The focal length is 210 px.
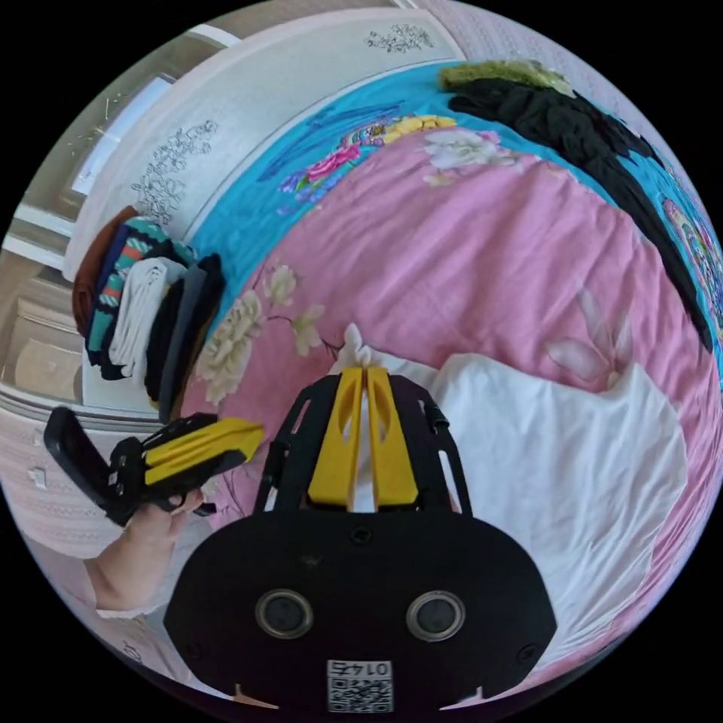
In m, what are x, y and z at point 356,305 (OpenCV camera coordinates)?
(-0.006, -0.068, 0.222)

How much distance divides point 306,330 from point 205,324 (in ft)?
1.010

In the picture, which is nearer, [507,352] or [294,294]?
[507,352]

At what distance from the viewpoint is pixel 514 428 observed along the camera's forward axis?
0.140 m

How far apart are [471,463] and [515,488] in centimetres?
4.9

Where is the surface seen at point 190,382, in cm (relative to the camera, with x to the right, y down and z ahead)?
(-37.4, 3.2, 37.0)

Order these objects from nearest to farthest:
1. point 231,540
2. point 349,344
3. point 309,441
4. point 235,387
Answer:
point 231,540, point 309,441, point 349,344, point 235,387

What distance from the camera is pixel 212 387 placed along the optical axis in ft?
1.068

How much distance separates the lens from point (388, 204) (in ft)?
0.741

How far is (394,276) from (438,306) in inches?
2.27

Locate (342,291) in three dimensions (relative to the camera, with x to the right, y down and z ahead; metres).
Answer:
(-0.023, -0.088, 0.235)

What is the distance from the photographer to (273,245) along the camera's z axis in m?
0.339

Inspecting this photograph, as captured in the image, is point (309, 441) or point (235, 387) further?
point (235, 387)

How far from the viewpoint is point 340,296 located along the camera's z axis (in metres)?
0.235

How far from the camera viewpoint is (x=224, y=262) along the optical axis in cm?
41.3

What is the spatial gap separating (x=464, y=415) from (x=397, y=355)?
0.260 ft

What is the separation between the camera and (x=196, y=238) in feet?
1.765

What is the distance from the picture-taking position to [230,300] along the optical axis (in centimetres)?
37.3

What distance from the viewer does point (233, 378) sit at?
307mm

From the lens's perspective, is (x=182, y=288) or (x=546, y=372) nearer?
(x=546, y=372)

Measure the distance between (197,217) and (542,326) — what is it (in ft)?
3.243

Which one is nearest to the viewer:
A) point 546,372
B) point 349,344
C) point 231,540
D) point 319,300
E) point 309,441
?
point 231,540

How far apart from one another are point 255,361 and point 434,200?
0.324 metres
